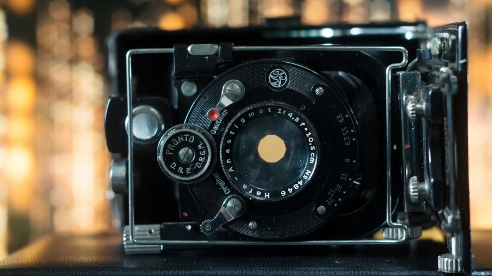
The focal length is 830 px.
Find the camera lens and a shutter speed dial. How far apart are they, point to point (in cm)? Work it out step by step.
Camera lens: pixel (269, 151), depth ≈ 25.3 cm
Shutter speed dial: pixel (186, 153), depth ≈ 25.0 cm
Offset in the image plane ≈ 2.5 cm
Depth offset = 25.3 − 25.0 = 0.3 cm
Distance = √(offset in the image plane² + depth offset²) = √(2.5² + 0.3²) = 2.5 cm
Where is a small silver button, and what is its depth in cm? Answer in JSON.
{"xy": [146, 124], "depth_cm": 26.2}
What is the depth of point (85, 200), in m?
0.35
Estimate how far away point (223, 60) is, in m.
0.26
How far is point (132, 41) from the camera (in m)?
0.29
